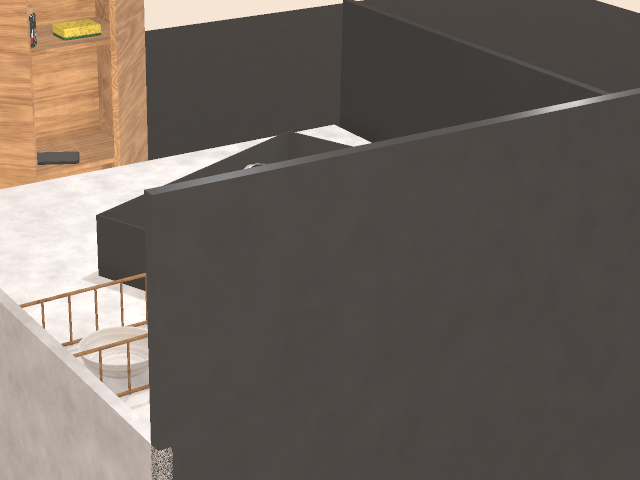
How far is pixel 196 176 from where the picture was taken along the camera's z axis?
2.81 meters

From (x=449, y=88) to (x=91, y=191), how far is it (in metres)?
0.80

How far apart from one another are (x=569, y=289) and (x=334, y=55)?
16.425ft

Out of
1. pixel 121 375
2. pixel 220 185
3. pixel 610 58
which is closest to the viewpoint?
pixel 220 185

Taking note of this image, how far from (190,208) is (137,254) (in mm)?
855

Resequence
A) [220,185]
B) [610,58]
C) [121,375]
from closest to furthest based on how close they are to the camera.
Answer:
[220,185] < [121,375] < [610,58]

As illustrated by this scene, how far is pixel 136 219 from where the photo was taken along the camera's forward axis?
2686 mm

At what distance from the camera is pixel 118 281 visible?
2.39 meters

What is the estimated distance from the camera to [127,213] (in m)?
2.66

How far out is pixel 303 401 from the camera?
1942 millimetres

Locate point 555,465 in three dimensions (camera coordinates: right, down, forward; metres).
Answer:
(0.377, 0.361, 2.300)

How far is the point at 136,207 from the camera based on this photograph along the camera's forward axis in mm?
2677

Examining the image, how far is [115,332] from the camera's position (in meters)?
2.35

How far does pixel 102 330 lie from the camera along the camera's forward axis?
7.681 ft

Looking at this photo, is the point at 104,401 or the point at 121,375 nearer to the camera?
the point at 104,401

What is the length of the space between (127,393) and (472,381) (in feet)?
1.76

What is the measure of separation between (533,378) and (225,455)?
54.7cm

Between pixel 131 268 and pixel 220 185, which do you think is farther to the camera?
pixel 131 268

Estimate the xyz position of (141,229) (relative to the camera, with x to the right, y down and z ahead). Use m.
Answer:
(-0.315, -0.019, 2.539)

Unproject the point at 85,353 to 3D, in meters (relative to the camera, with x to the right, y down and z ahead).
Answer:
(-0.352, 0.170, 2.158)

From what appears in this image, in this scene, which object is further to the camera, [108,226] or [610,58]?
[610,58]

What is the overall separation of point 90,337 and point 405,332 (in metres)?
0.59

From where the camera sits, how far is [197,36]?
7342 mm
